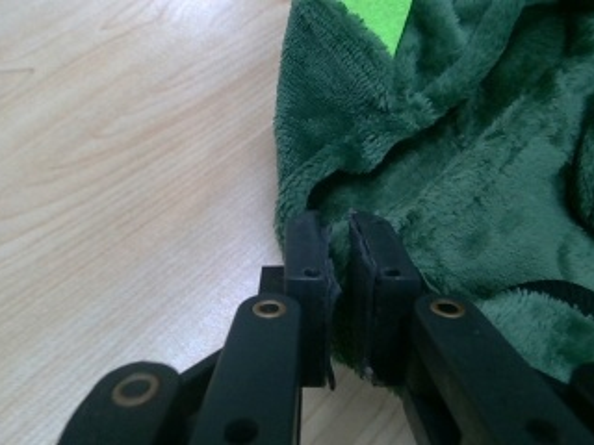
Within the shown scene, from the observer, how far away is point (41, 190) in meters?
0.161

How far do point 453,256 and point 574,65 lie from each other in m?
0.070

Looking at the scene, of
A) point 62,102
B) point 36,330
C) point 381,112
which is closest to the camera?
point 381,112

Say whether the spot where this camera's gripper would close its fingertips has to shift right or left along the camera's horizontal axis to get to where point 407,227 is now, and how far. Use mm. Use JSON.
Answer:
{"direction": "right", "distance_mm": 18}

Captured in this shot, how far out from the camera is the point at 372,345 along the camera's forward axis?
0.263 feet

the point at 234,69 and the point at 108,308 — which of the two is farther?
the point at 234,69

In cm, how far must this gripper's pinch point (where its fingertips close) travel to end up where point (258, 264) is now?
4.9

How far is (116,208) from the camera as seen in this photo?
0.527 feet

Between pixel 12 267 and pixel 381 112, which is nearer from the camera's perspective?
pixel 381 112

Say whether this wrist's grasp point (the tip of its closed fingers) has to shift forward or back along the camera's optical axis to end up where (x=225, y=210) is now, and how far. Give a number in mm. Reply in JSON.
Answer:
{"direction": "forward", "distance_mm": 50}

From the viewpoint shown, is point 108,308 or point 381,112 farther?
point 108,308

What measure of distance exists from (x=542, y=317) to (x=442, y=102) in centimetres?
5.8

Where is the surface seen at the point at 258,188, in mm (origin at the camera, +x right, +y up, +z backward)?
(-16, 14, -168)

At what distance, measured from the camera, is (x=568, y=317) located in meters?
0.096

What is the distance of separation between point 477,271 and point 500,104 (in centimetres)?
5.6

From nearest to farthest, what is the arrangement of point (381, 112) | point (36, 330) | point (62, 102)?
point (381, 112), point (36, 330), point (62, 102)

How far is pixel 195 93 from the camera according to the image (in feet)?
0.601

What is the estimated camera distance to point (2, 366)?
0.137 m

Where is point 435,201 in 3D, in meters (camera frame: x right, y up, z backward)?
(0.035, 0.005, -0.102)

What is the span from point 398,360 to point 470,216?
0.149 ft

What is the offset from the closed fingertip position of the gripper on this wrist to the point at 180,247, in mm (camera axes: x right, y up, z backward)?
(-54, -2, -43)

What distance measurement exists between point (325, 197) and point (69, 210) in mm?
112

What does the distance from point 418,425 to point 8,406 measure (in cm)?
13.5

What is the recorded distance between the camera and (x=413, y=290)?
75 millimetres

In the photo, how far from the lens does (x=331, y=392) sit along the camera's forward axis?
141 millimetres

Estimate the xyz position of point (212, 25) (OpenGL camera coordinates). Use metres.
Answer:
(-0.042, 0.098, -0.199)

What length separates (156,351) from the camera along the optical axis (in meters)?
0.142
